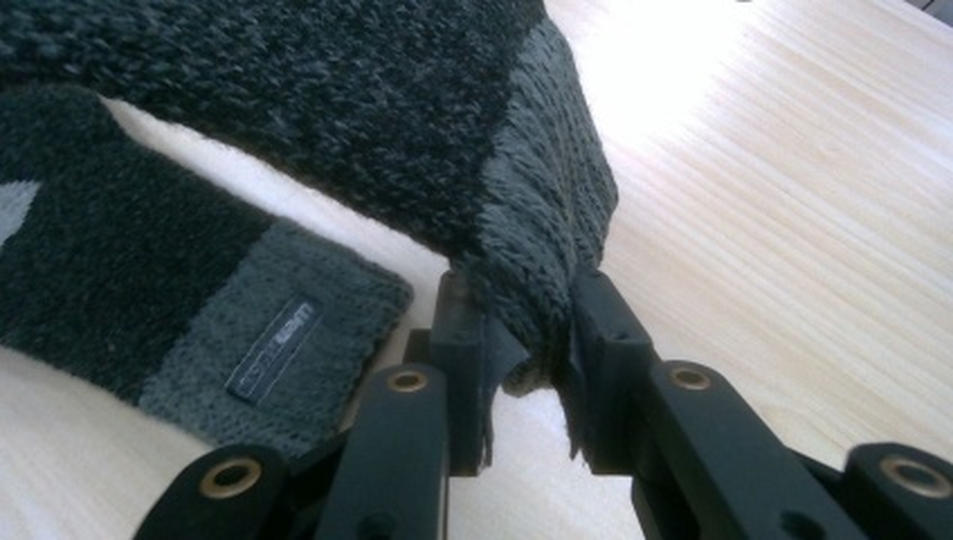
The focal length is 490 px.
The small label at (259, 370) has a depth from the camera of 16.4cm.
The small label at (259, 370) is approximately 1.3cm in width.
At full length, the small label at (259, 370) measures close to 3.9cm.
